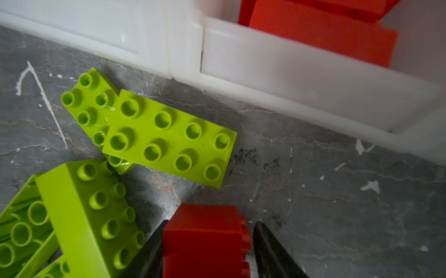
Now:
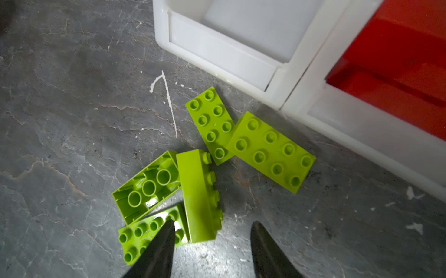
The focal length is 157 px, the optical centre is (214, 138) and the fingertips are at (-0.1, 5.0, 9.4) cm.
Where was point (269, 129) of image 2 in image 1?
[159, 109]
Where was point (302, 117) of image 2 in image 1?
[197, 80]
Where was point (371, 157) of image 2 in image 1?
[302, 116]
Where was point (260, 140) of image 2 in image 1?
[150, 128]
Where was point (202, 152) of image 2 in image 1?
[80, 165]
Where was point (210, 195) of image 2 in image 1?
[99, 224]
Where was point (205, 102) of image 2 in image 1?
[86, 92]
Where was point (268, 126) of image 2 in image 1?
[159, 105]
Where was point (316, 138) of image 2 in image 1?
[242, 107]
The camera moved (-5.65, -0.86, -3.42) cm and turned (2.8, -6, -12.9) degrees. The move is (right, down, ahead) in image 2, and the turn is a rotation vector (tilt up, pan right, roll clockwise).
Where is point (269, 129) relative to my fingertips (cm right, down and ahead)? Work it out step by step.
Same point in image 1: (159, 109)
Lens distortion: small
Corrected for the turn = (159, 109) rotated by (-2.8, 6, 12.9) degrees = (184, 108)
Disparity in x = 184 - 269 = -85 px
Pixels from centre = 184 - 214 = -30 px
Depth = (focal length × move right - pixels from centre × move ahead) / disparity = (157 × (-5.65) - (-30) × (-3.42)) / (-85) = (-887.05 - 102.6) / (-85) = -989.65 / (-85) = 11.6 cm
Right of the camera = (x - centre x) × depth / focal length = (269 - 214) × 11.6 / 157 = 4.1 cm
Down from the camera = (y - centre y) × depth / focal length = (129 - 138) × 11.6 / 157 = -0.7 cm
From the fingertips = (right, down, depth) - fingertips = (4.1, -0.7, 11.6) - (-0.1, 5.0, 9.4) = (4.2, -5.7, 2.2) cm
Would the fingertips close on that exact spot? no
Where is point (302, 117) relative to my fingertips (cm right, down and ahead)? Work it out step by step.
Same point in image 1: (197, 80)
Lens distortion: small
Corrected for the turn = (197, 80) rotated by (-2.8, 6, 12.9) degrees = (226, 88)
Disparity in x = 226 - 302 = -76 px
Pixels from centre = 226 - 214 = 12 px
Depth = (focal length × move right - pixels from centre × move ahead) / disparity = (157 × (-5.65) - 12 × (-3.42)) / (-76) = (-887.05 - (-41.04)) / (-76) = -846.01 / (-76) = 11.1 cm
Right of the camera = (x - centre x) × depth / focal length = (302 - 214) × 11.1 / 157 = 6.2 cm
Down from the camera = (y - centre y) × depth / focal length = (117 - 138) × 11.1 / 157 = -1.5 cm
From the fingertips = (right, down, depth) - fingertips = (6.2, -1.5, 11.1) - (-0.1, 5.0, 9.4) = (6.3, -6.5, 1.7) cm
Would the fingertips close on that exact spot? no
